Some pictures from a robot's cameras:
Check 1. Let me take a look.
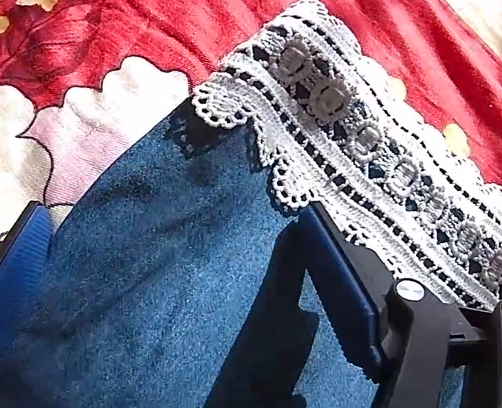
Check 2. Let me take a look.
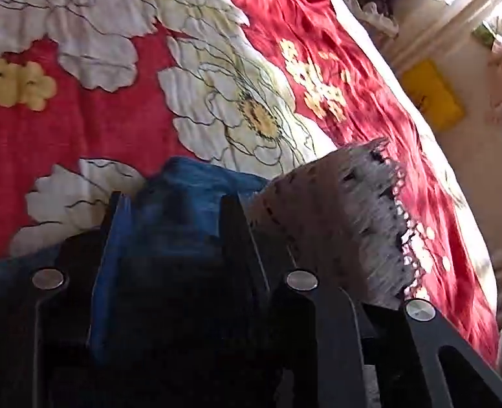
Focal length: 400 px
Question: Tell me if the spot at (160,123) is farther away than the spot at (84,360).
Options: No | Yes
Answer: Yes

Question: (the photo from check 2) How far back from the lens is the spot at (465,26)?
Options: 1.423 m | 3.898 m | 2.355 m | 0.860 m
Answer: 1.423 m

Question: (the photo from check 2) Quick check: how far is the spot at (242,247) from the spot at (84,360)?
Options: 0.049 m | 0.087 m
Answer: 0.049 m

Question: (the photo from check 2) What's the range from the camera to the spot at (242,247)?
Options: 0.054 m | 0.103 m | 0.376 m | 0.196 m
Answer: 0.103 m

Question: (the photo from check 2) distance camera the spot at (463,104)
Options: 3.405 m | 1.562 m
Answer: 1.562 m

